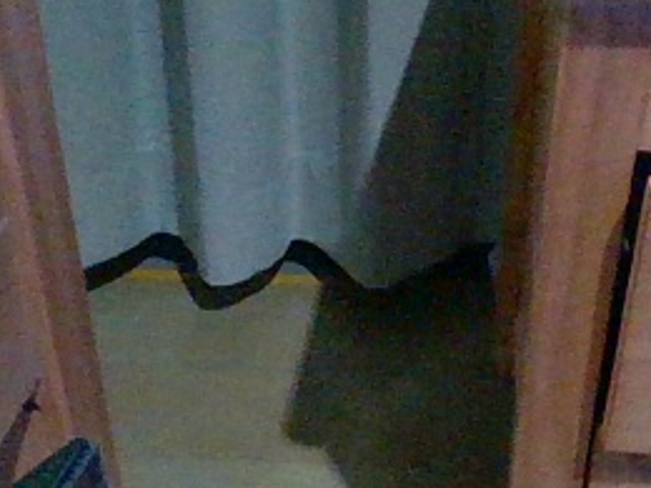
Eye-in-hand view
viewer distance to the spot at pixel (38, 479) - 9 cm
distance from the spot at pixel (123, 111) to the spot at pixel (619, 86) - 66 cm
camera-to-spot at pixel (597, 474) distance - 50 cm
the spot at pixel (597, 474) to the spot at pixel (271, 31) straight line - 53 cm
